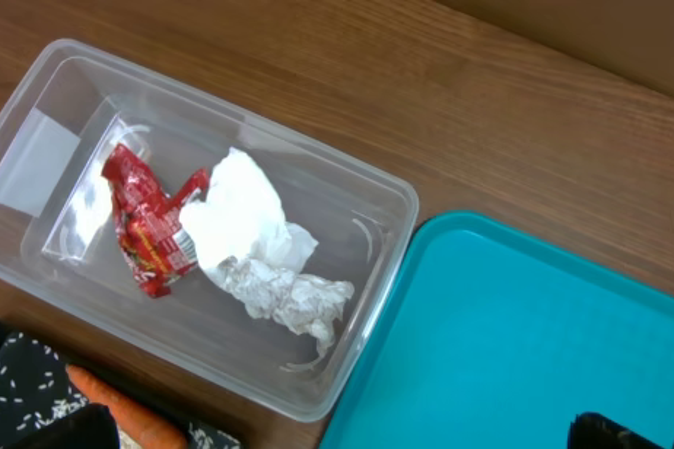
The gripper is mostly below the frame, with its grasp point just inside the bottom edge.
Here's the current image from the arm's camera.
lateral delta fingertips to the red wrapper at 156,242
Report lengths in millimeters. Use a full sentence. Centering the tool tip on the red wrapper at 156,242 calls for a sideways translation of 162 mm to the left.
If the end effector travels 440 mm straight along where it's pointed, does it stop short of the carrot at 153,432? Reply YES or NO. NO
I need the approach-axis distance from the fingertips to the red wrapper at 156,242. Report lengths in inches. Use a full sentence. Only counting the approach direction, the red wrapper at 156,242 is forward of the fingertip plane by 11.9 in.
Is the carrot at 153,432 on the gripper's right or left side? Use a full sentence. To bring the tool in line with the carrot at 153,432, nudge it left.
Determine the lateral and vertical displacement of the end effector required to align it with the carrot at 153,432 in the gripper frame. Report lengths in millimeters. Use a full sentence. Aligning the claw with the carrot at 153,432 in the gripper's frame takes 161 mm to the left and 230 mm down.
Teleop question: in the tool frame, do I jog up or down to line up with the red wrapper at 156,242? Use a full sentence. In the tool frame, pointing straight at the red wrapper at 156,242 requires the gripper to move down.
